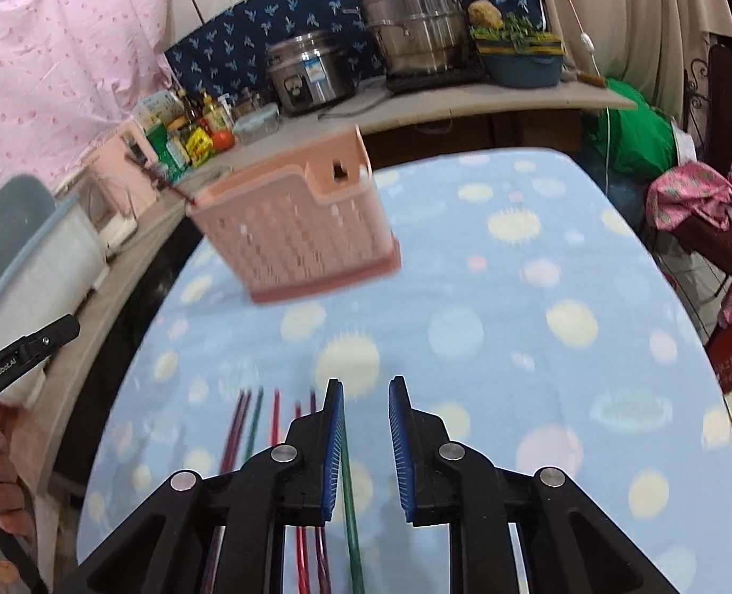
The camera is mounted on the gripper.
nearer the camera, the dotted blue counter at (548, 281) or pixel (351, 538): Pixel (351, 538)
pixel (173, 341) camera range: 39.9 cm
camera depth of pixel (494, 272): 30.4 cm
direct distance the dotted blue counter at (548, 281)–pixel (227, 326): 36.0 cm
